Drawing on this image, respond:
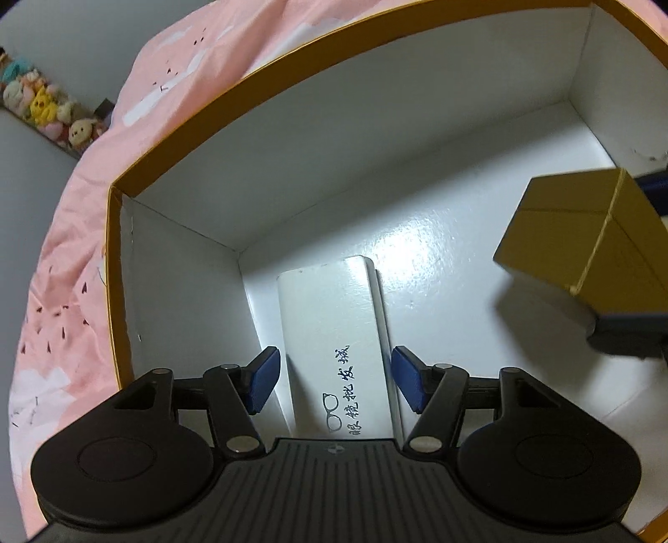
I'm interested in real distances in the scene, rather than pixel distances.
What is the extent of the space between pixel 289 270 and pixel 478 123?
0.475 feet

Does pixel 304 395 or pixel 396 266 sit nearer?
pixel 304 395

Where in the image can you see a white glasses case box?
(335, 334)

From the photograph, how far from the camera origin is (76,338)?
0.816 ft

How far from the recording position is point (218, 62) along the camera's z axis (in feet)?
0.91

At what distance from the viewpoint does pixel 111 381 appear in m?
0.20

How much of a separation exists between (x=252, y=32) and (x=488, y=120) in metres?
0.30

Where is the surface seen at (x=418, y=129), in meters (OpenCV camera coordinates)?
(0.045, -0.082, 0.154)

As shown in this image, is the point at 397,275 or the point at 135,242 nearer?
the point at 135,242

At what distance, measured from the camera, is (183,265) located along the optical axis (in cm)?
14.9

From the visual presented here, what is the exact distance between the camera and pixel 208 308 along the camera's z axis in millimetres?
153

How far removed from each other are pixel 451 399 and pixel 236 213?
145mm

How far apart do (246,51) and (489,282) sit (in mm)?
353

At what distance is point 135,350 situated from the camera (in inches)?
4.04

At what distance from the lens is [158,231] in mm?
140

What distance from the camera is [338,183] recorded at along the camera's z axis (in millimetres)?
178

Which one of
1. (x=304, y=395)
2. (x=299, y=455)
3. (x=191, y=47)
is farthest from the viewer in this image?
(x=191, y=47)

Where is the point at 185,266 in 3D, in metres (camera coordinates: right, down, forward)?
(-0.079, -0.006, 0.150)
